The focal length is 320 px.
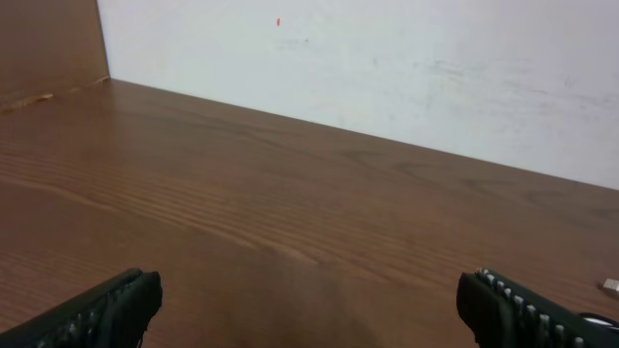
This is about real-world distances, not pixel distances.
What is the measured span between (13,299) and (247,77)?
471 mm

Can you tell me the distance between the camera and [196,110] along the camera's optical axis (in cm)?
59.6

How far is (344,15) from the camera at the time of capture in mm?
528

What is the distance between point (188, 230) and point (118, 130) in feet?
0.86

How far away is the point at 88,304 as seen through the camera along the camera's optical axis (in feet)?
0.23

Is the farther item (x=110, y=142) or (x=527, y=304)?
(x=110, y=142)

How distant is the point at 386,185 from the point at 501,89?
0.27m

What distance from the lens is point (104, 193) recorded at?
1.198 ft

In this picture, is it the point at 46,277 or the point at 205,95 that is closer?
the point at 46,277

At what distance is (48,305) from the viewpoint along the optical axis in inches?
9.74

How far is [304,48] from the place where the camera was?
0.56 meters

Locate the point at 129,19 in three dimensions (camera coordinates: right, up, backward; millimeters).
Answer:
(-339, 292, -604)

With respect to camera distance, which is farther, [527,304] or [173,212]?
[173,212]

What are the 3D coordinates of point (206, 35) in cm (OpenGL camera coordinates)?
(-18.8, 25.4, -58.8)

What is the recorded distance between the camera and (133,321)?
0.279ft

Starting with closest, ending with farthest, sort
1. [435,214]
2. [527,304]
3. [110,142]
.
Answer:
[527,304] → [435,214] → [110,142]

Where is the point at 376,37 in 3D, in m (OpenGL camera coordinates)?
(0.111, 0.227, -0.532)

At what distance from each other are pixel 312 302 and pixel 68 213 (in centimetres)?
26.7

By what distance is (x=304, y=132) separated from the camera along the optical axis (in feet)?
1.92

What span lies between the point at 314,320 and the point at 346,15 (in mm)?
466

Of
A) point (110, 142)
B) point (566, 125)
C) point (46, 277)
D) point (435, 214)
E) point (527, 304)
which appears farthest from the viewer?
point (566, 125)

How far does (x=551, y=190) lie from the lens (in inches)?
20.94

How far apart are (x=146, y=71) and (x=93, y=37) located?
0.11 metres
